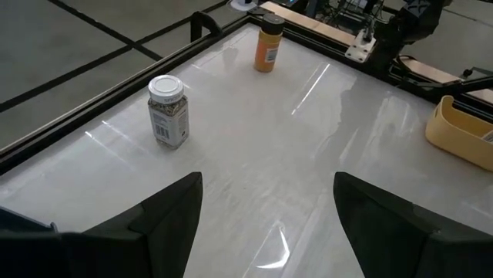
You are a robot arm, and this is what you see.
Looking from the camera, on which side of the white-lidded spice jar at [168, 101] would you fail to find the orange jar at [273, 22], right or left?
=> left
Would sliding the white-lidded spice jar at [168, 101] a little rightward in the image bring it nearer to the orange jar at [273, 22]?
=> yes
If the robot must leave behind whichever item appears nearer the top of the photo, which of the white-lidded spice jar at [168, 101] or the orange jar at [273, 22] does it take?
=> the white-lidded spice jar
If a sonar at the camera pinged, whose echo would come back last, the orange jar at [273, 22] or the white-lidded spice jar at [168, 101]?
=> the orange jar
